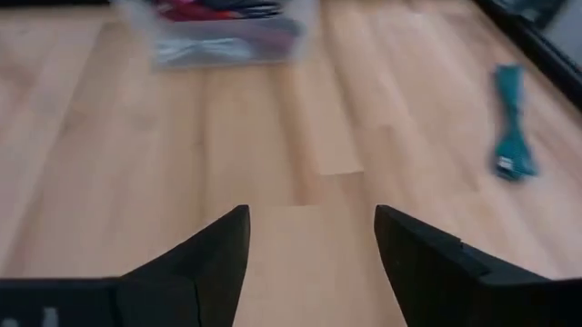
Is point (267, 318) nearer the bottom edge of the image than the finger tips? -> Yes.
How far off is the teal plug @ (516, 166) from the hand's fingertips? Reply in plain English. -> Distance from the claw tips to the teal plug @ (516, 166) is estimated at 24.2 cm.
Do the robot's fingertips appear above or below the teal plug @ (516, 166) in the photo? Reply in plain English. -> The robot's fingertips appear below the teal plug @ (516, 166) in the photo.
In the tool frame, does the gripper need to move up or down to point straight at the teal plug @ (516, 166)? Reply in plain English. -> In the end effector's frame, pointing straight at the teal plug @ (516, 166) requires the gripper to move down.
